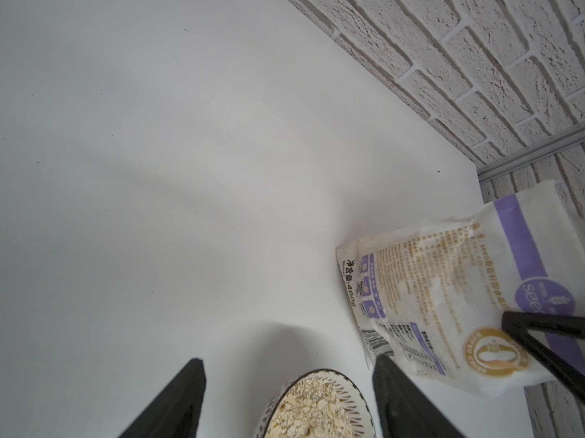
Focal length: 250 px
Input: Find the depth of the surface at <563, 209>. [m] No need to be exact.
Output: The camera's distance to the surface at <563, 209> comes out to 0.17 metres.
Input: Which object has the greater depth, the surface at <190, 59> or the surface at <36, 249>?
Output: Of the pair the surface at <190, 59> and the surface at <36, 249>, the one farther out is the surface at <190, 59>.
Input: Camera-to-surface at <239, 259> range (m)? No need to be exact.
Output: The z-distance from the camera to the surface at <239, 259> is 0.25 metres.
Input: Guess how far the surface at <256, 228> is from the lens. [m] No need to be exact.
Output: The z-distance from the camera to the surface at <256, 228> is 0.27 metres.
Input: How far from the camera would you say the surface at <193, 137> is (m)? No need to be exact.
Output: The camera depth at the surface at <193, 137> is 0.26 metres.
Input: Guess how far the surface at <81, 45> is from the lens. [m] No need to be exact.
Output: The surface at <81, 45> appears at a camera distance of 0.23 metres.
